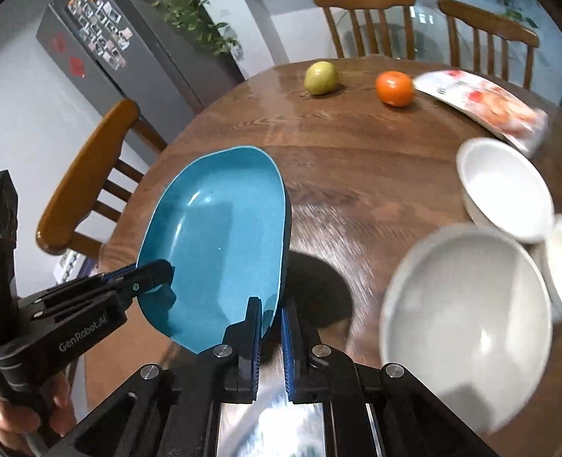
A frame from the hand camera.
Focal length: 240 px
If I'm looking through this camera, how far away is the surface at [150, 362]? approximately 217 mm
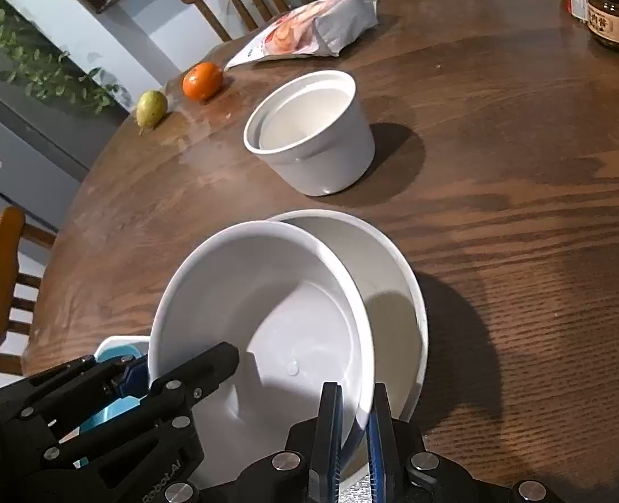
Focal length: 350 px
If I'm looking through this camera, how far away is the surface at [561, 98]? approximately 207 mm
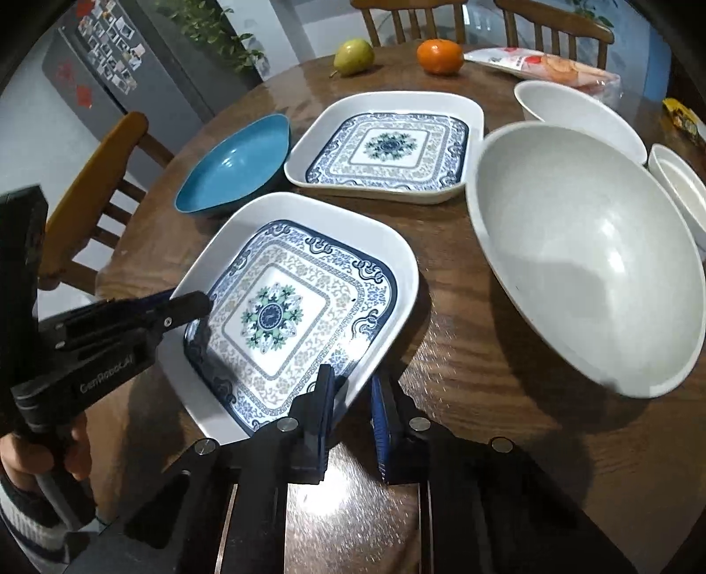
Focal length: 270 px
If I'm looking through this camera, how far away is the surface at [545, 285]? approximately 120 mm
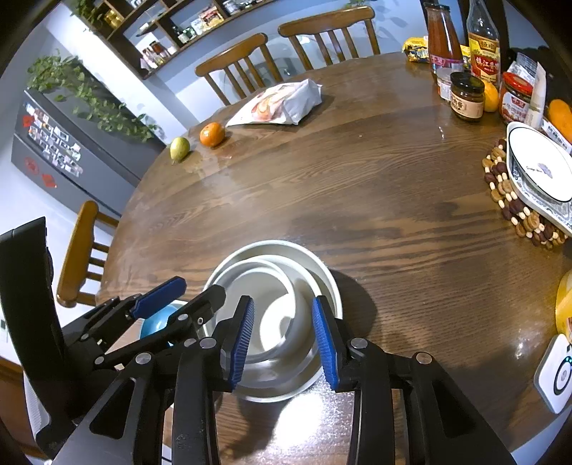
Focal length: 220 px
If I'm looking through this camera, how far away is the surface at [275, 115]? approximately 348 mm
